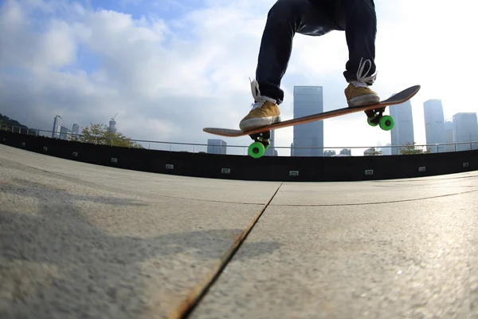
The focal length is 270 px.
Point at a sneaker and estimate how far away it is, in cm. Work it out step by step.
Pixel: (260, 111)
Edge pixels: (255, 127), (258, 84)
Size in the image = sqrt((258 - 255)^2 + (127 - 84)^2) = 43 px
Actual size: about 14.4 cm
Depth = focal length * actual size / size in the image = 270 * 14.4 / 43 = 90.4 cm
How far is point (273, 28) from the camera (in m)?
0.88
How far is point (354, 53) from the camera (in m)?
0.85
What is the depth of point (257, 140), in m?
1.00
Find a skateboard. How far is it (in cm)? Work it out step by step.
Pixel: (368, 109)
Edge pixels: (204, 130), (417, 92)
Size in the image = sqrt((417 - 204)^2 + (130 - 92)^2) = 216 px
Actual size: about 78.5 cm
Depth = focal length * actual size / size in the image = 270 * 78.5 / 216 = 98.1 cm
